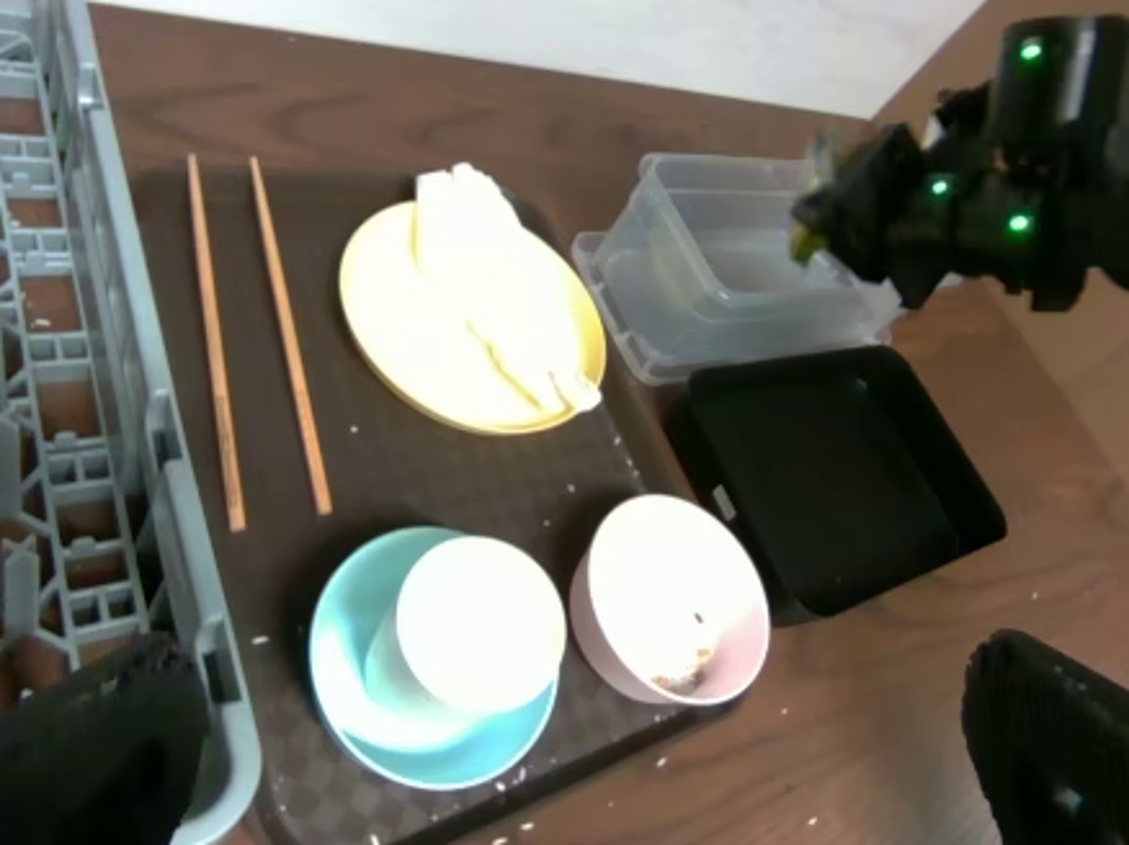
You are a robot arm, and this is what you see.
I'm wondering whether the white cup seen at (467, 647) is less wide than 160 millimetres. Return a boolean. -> True
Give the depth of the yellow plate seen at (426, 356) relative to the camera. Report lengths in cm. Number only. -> 52.3
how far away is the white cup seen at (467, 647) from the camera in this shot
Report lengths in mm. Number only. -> 347
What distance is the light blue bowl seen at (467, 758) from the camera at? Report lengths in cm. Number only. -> 38.5
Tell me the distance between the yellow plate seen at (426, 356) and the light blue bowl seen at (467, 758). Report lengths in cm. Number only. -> 23.9
